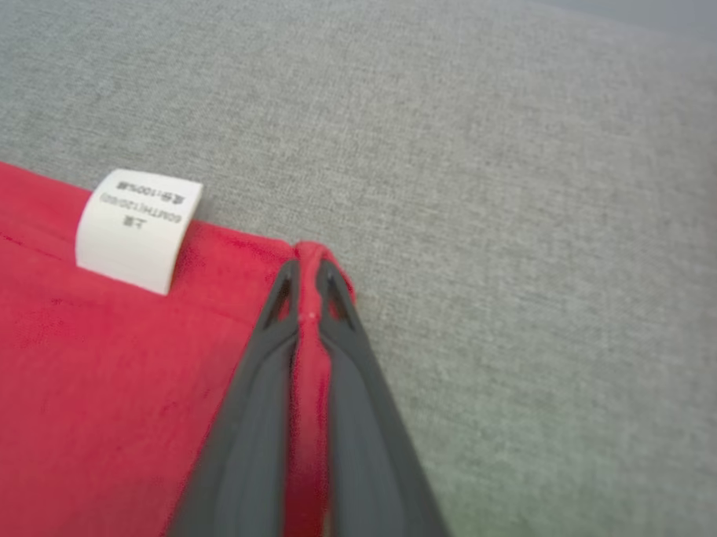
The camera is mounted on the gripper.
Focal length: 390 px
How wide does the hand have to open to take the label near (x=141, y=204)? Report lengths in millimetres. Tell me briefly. Close to 27 millimetres.
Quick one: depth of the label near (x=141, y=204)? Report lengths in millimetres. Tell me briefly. 99 millimetres.
